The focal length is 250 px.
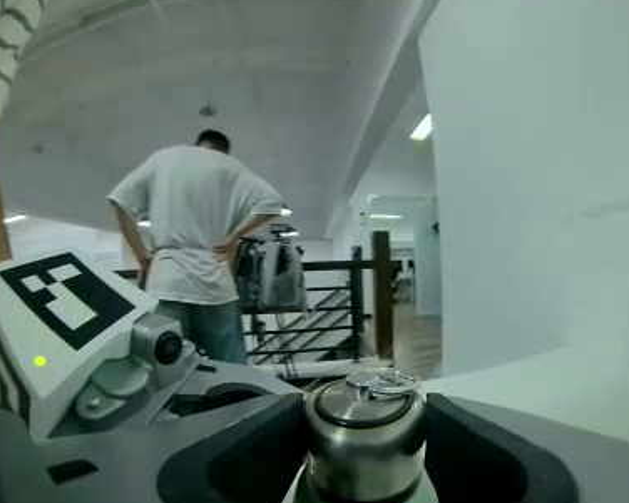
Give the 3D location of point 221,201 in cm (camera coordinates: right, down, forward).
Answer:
(-42.5, -23.0, 114.7)

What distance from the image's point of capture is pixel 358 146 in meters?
2.408

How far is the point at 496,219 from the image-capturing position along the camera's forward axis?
2.008 feet

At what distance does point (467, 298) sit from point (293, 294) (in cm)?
97.2

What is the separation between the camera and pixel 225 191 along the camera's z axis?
1157 millimetres

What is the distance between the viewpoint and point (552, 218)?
40.5 cm

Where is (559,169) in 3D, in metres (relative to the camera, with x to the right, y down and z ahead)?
(0.510, -0.192, 0.377)

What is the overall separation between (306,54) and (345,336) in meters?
3.372

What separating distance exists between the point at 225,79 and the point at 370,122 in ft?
7.045

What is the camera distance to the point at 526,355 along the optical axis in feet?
1.543

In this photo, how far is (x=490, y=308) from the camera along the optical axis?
0.636m

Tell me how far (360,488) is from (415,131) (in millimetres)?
3926

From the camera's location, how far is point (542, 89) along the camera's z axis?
0.388 m

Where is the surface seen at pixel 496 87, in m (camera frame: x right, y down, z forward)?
(0.500, -0.495, 0.551)

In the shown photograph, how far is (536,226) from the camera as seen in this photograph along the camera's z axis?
1.506 feet

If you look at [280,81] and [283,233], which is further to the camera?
[280,81]

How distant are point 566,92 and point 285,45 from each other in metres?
3.204

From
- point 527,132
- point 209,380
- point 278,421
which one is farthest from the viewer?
point 527,132

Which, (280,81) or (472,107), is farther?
(280,81)

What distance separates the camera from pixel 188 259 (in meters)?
1.046

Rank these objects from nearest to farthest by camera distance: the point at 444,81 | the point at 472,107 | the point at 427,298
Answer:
the point at 472,107 < the point at 444,81 < the point at 427,298

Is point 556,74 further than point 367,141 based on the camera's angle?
No

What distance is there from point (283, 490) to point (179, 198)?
118.1cm
